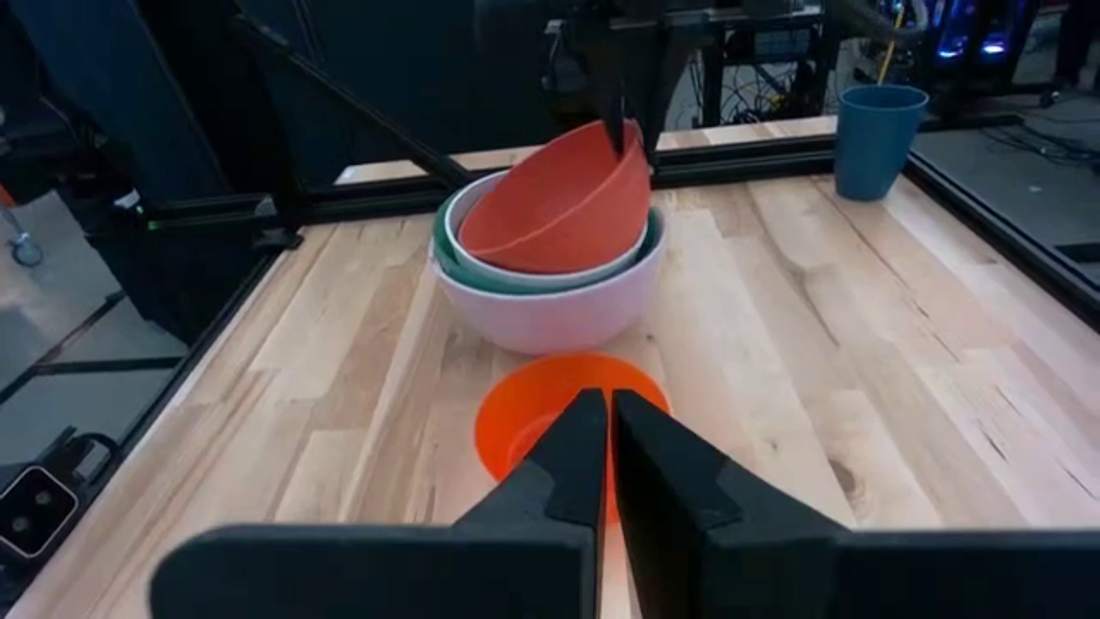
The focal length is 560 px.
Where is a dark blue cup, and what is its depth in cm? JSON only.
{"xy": [880, 141], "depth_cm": 54.9}
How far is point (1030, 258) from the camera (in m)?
0.468
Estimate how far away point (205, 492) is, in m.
0.379
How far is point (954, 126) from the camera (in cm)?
315.7
